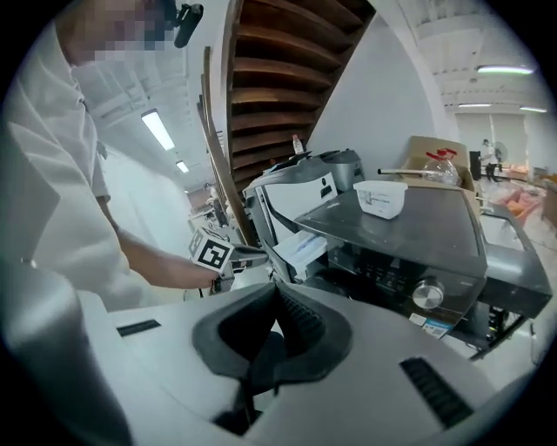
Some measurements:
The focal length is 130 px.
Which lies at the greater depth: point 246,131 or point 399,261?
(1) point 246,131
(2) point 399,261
1

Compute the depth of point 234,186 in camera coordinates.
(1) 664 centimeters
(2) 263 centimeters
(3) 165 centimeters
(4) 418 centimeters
3

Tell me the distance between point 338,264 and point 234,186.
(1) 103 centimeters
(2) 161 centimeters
2

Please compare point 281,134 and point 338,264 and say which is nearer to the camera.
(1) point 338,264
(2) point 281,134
1

